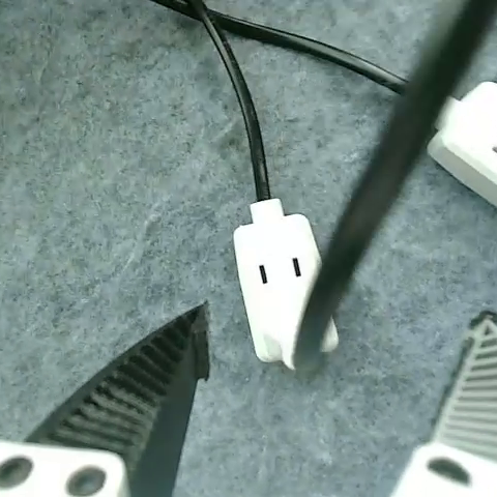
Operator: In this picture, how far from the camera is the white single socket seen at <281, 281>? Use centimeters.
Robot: 16.3
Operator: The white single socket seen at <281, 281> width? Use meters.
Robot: 0.026
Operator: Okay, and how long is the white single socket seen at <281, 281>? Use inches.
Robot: 2.2
